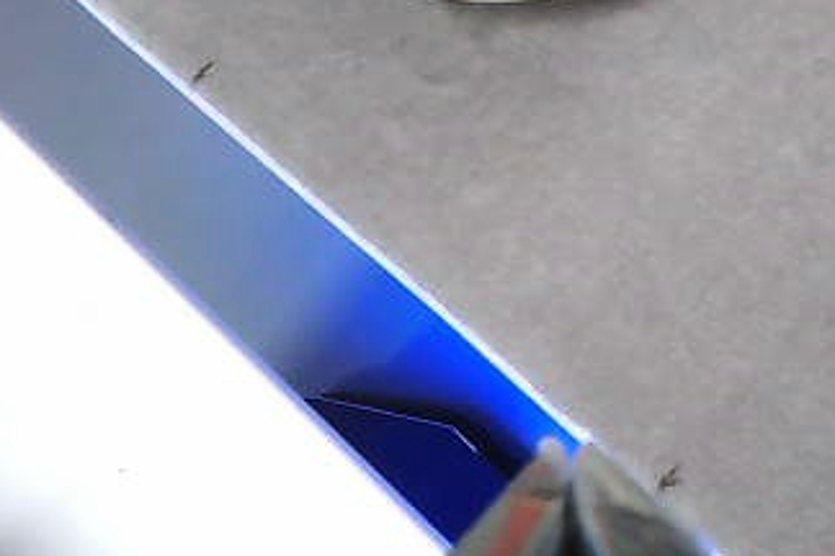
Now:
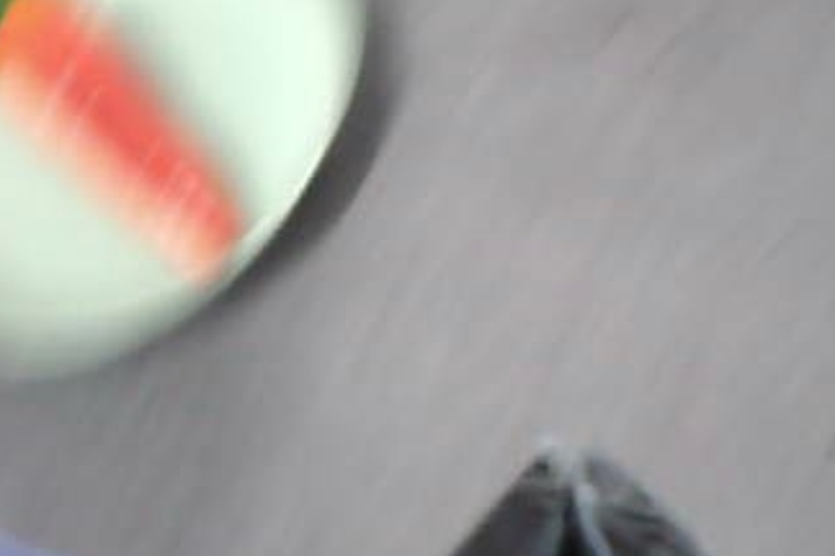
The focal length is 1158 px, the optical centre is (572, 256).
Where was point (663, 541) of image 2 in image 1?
on the gripper
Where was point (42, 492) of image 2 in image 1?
[352, 138]
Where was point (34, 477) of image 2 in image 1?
[348, 120]
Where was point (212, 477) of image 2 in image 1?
[524, 186]
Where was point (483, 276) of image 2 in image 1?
out of view
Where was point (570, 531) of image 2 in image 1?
on the gripper
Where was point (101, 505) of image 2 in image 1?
[407, 173]
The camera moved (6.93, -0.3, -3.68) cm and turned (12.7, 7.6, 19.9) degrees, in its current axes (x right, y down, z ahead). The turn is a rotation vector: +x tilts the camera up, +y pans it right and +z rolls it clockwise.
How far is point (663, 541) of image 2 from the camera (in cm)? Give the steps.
In image 1: it moves with the camera, so can't triangulate
Depth by eye ~ 10.7 cm
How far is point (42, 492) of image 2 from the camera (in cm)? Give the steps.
In image 1: (352, 138)
Lens distortion: small
Corrected for the turn = (352, 138) rotated by (-12.7, -7.6, -19.9) degrees = (204, 505)
Parallax in x = 204 - 42 = 162 px
Pixels from centre = 204 - 572 = -368 px
Depth = (focal length * move right - pixels from centre * move ahead) / parallax = (1158 * 6.93 - (-368) * (-3.68)) / 162 = (8024.94 - 1354.24) / 162 = 6670.7 / 162 = 41.2 cm
